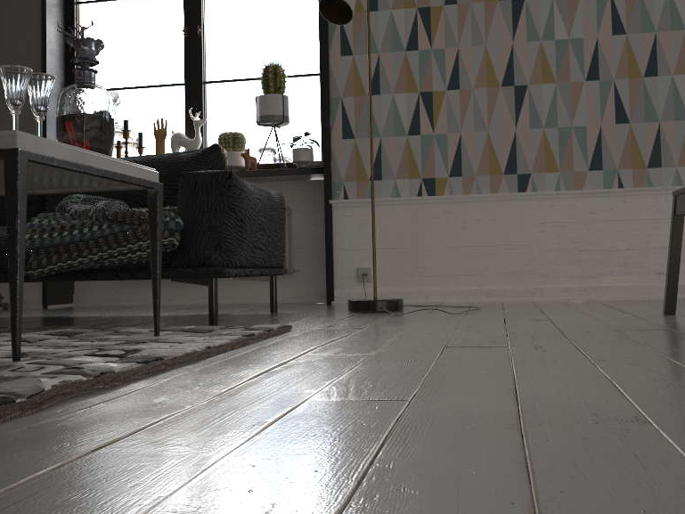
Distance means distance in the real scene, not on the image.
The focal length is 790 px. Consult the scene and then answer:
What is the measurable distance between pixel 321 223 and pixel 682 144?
6.84 feet

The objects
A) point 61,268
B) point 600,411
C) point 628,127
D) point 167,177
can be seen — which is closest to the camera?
point 600,411

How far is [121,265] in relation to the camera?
2.96m

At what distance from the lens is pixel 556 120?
14.1ft

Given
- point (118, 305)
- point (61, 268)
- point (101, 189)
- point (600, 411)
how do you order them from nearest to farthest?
1. point (600, 411)
2. point (101, 189)
3. point (61, 268)
4. point (118, 305)

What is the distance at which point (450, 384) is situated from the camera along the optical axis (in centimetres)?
135

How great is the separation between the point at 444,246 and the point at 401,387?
3136 millimetres

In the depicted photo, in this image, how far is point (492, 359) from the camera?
167 cm

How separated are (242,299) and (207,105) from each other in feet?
111

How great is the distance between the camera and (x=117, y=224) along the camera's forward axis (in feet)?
9.65

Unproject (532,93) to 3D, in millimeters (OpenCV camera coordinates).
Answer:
(1047, -900, 4324)

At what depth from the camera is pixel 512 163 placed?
434 centimetres

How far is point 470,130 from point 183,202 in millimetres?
1988

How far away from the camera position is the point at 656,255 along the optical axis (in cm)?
419

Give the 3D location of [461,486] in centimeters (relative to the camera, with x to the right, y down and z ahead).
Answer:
(11, 21, 73)

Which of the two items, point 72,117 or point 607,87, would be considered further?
point 607,87

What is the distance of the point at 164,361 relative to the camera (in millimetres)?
1625

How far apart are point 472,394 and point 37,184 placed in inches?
59.3

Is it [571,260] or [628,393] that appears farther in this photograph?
[571,260]

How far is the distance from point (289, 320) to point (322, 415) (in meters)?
2.09

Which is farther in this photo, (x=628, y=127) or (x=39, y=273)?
(x=628, y=127)

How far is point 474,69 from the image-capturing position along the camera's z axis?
4385 millimetres

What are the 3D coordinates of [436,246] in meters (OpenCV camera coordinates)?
(0.53, -0.06, 4.41)
